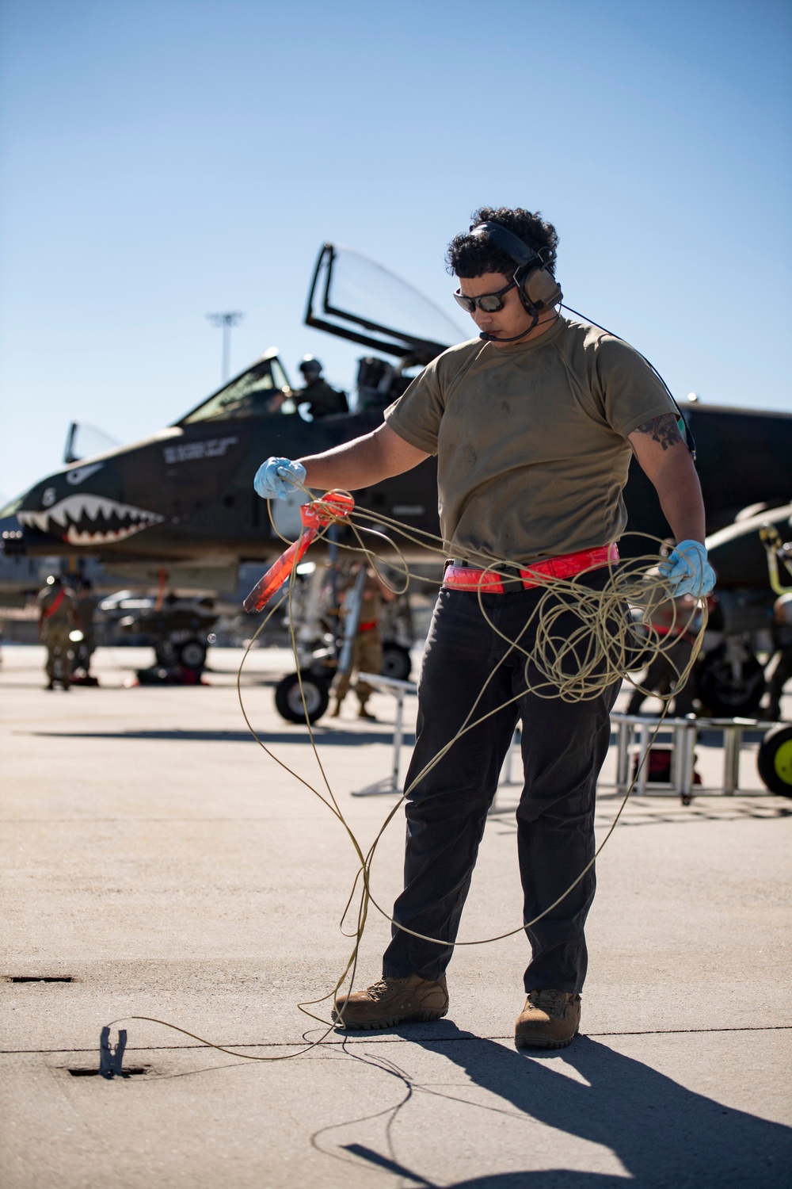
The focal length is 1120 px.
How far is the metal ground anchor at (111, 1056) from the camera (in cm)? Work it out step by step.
Edges: (110, 1027), (102, 1077)
Physical span ≈ 11.2 cm
Span in the image = √((110 - 102)² + (1077 - 1027)²) = 51 px
Depth = focal length · physical span / span in the image = 1120 · 11.2 / 51 = 246.0 cm
